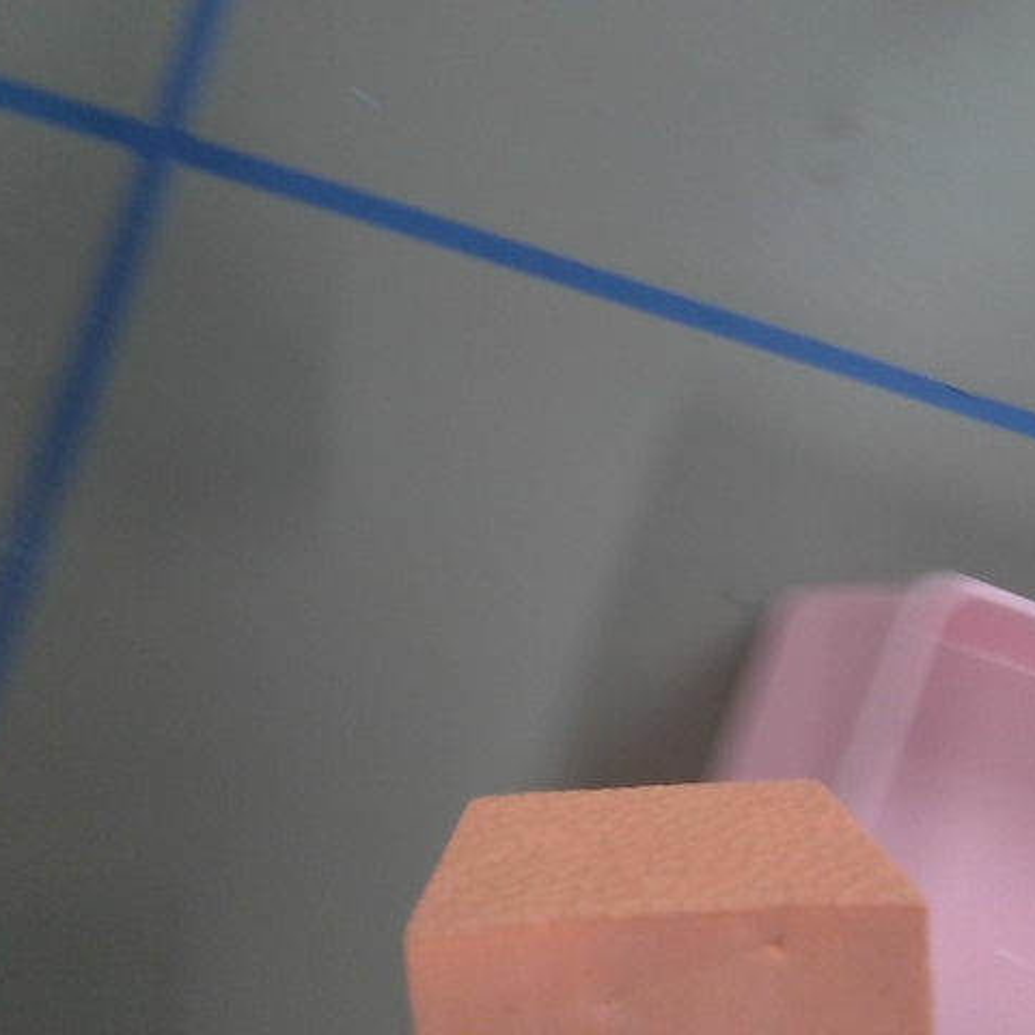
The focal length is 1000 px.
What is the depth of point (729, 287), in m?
0.375
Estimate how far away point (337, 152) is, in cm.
33.1
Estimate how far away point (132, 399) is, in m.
0.317
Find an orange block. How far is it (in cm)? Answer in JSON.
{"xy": [699, 906], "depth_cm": 10.4}
